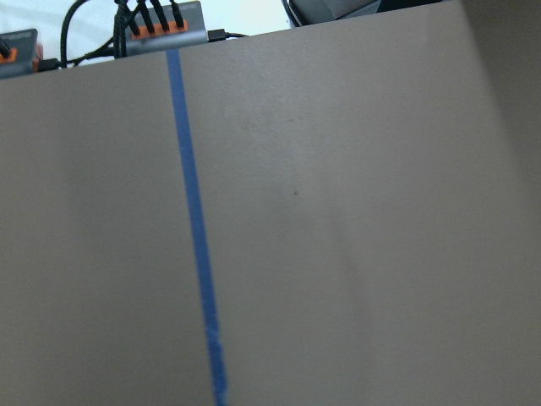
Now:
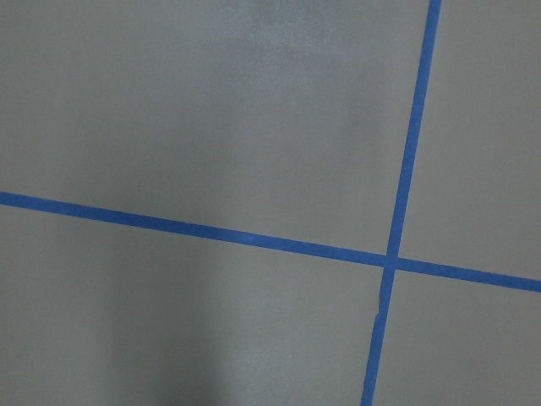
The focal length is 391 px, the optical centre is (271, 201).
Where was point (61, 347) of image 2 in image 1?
out of view
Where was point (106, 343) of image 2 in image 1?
out of view
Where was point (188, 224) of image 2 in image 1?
out of view
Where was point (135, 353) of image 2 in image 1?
out of view
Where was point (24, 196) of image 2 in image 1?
out of view
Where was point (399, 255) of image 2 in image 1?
out of view
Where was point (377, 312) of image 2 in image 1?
out of view
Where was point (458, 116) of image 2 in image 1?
out of view
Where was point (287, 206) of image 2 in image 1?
out of view
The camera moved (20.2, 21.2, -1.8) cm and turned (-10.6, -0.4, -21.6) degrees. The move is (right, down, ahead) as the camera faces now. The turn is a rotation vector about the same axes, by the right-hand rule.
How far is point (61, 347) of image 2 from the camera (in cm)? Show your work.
Match in image 1: out of view, so can't triangulate
Estimated depth ≈ 31.1 cm
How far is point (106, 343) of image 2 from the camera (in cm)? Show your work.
Match in image 1: out of view, so can't triangulate
Estimated depth ≈ 31.3 cm
